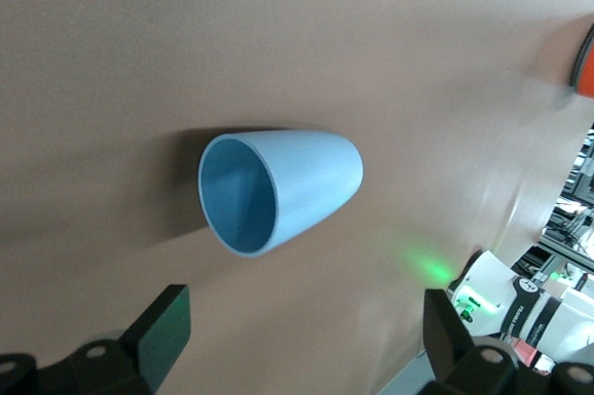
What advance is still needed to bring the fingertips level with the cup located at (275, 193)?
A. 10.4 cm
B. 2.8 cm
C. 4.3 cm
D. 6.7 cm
D. 6.7 cm
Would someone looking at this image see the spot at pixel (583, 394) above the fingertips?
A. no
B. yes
A. no
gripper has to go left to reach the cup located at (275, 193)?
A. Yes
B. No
A. Yes
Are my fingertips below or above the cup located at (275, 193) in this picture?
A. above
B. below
B. below
